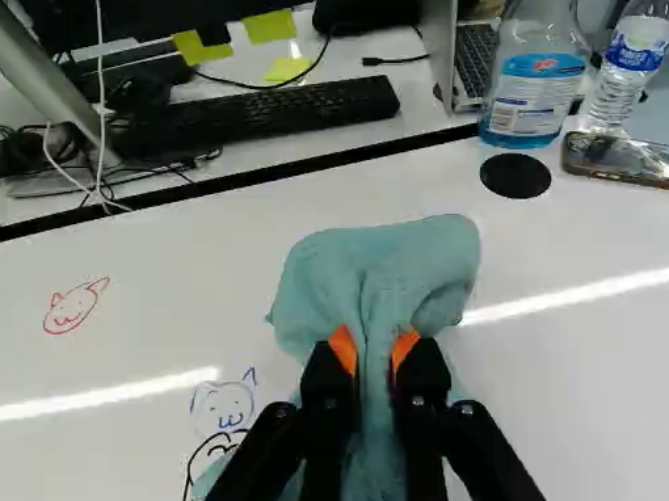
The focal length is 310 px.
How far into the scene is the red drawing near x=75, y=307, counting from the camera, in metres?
0.394
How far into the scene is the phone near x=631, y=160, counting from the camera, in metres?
0.366
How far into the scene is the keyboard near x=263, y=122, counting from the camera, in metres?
0.518
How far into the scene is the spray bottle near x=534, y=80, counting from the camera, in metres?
0.357
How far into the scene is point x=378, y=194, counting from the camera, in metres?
0.424
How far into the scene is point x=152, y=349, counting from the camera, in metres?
0.340
